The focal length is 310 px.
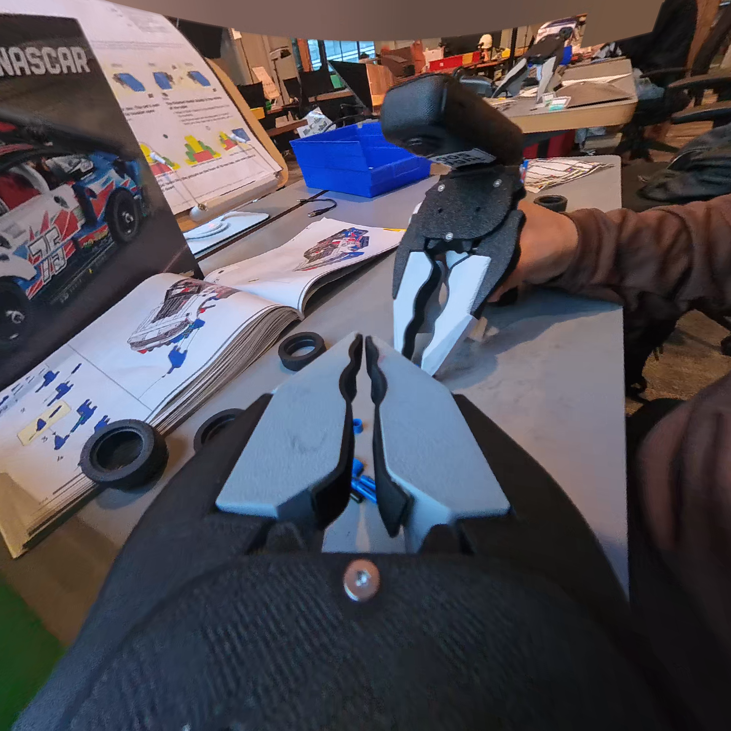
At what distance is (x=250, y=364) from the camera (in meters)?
0.291

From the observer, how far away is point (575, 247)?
0.251 m

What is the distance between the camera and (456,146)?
0.182m

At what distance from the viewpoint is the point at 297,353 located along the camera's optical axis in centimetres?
29.3

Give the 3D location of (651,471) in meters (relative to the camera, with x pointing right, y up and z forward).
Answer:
(0.174, -0.064, 0.187)

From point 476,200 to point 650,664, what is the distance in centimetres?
26.1

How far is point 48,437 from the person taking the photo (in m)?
0.240

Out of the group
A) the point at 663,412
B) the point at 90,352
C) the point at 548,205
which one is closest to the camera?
the point at 663,412

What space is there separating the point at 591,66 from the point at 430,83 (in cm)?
185.3

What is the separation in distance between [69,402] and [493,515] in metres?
0.340

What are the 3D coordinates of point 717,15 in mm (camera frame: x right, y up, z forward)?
(2433, 2417, 2117)

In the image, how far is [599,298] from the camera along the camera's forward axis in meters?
0.286

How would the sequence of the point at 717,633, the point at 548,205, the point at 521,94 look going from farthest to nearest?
the point at 521,94 > the point at 548,205 > the point at 717,633

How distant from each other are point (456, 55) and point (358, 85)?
15.505 ft

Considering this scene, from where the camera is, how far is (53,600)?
0.542 ft

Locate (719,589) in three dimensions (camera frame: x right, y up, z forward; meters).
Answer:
(0.165, -0.105, 0.143)

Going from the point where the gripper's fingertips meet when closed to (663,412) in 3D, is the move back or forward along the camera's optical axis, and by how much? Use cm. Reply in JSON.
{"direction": "forward", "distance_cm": 8.7}

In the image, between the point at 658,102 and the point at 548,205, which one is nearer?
the point at 548,205

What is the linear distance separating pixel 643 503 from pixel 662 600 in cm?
4.6

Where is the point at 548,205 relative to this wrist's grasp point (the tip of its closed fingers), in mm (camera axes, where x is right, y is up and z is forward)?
(252, 206, 270)

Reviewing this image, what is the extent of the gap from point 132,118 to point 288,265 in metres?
0.310

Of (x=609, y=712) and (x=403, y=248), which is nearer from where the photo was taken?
(x=609, y=712)

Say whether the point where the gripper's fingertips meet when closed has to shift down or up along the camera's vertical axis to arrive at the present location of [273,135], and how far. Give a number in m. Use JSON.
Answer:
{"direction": "up", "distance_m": 1.411}

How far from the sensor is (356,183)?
65.7 centimetres

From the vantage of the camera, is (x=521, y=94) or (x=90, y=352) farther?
(x=521, y=94)

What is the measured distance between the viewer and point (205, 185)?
1.625 ft

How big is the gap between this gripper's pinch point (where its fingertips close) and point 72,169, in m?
0.371
